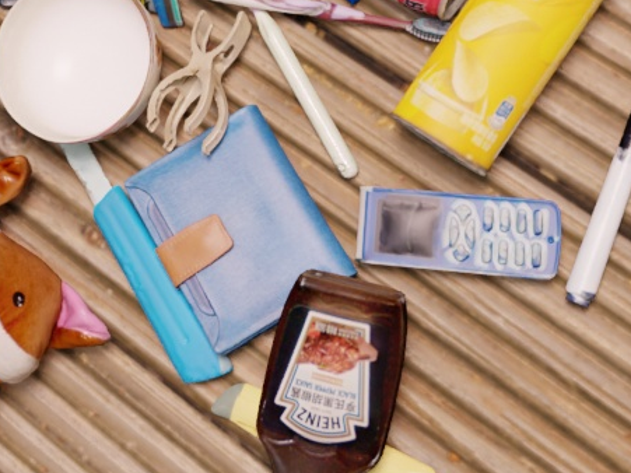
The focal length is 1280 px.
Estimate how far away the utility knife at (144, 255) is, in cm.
85.5
